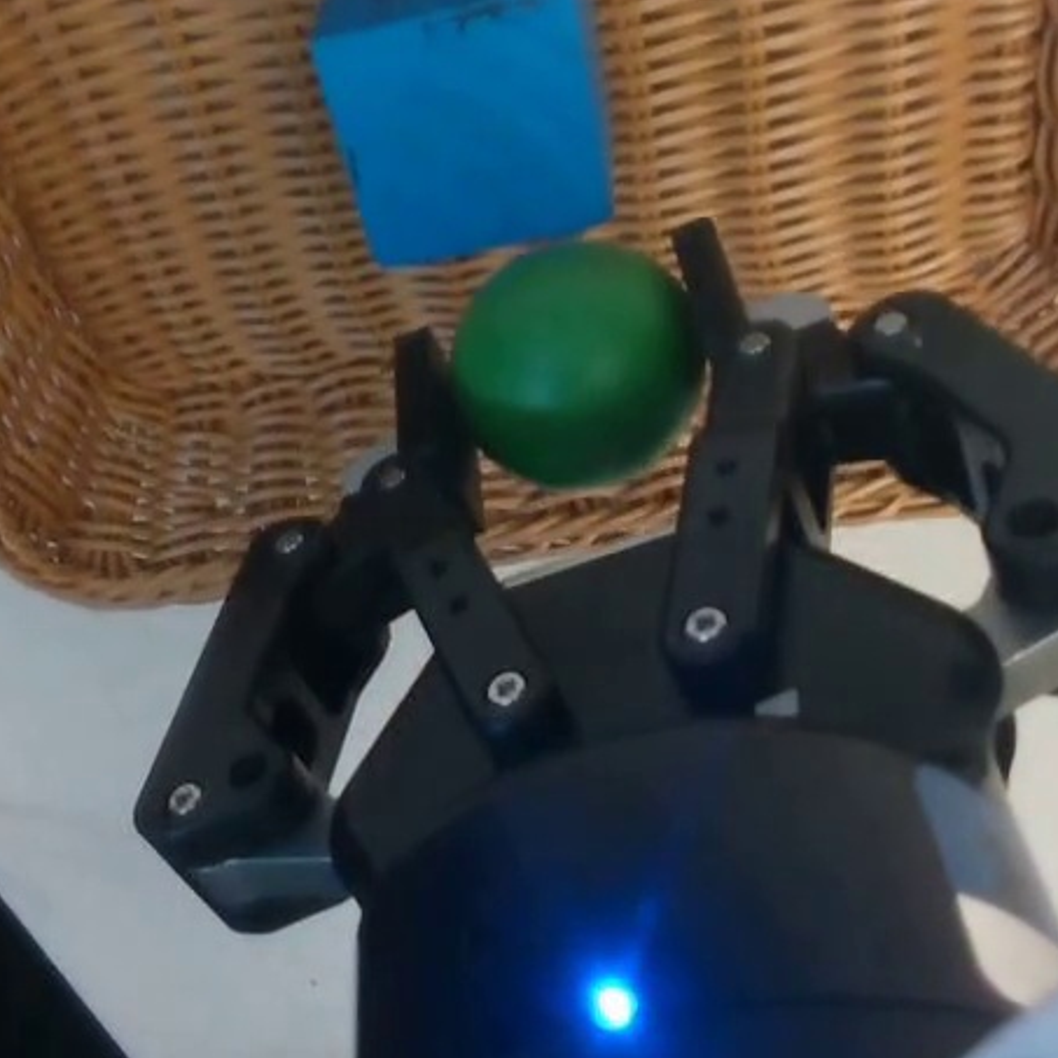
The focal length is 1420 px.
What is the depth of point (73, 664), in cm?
51.0
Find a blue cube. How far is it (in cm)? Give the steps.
Position in the image: (458, 71)
Edge pixels: (332, 118), (600, 77)
Size in pixels = √((600 − 332)² + (118 − 77)²) = 271 px
Physical size ≈ 5.0 cm
Depth = focal length × physical size ÷ size in pixels = 1420 × 5.0 ÷ 271 = 26.2 cm
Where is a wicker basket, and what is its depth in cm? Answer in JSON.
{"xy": [43, 183], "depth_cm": 34.6}
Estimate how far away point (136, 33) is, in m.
0.317
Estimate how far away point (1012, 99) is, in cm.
31.4
